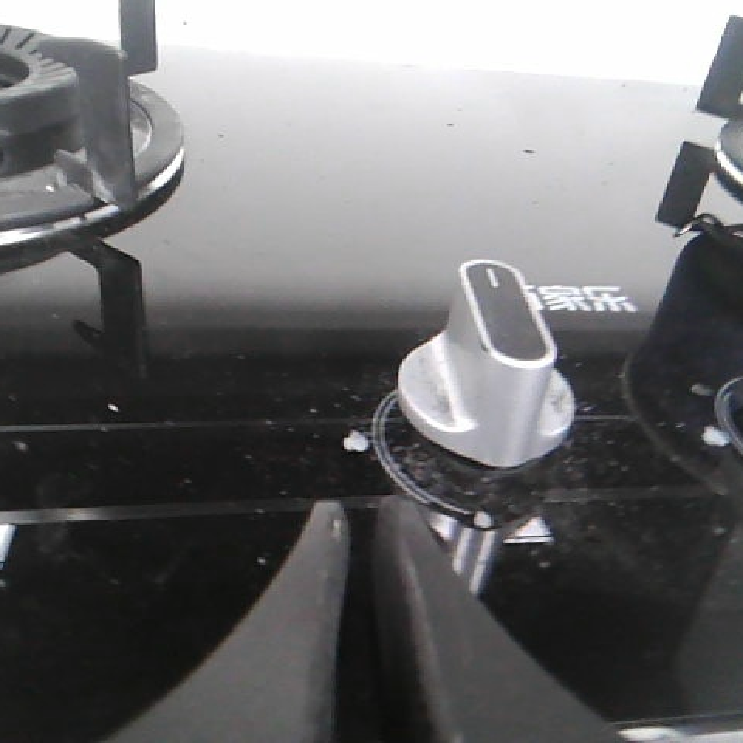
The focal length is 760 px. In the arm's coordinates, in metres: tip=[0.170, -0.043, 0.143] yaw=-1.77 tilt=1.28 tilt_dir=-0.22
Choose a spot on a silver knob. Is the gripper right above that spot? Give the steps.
Silver knob: pixel (491, 389)
Spot straight below the gripper: (343, 685)
Offset right in the image ≈ 0.029 m
Offset up in the image ≈ 0.053 m
Image right, in the arm's axes = (cos(yaw), sin(yaw)) = (cos(-1.77), sin(-1.77)) = (-0.198, -0.980)
Image up, in the arm's axes = (-sin(yaw), cos(yaw)) = (0.980, -0.198)
Move = offset right × image right + offset up × image up = 0.029 × (-0.198, -0.980) + 0.053 × (0.980, -0.198) = (0.046, -0.039) m
Target = tip + move = (0.170, -0.043) + (0.046, -0.039) = (0.216, -0.082) m
Distance to move = √(0.046² + (-0.039)²) = 0.060 m
Lined up (within 0.02 m)? 0.060 ≥ 0.02, so no
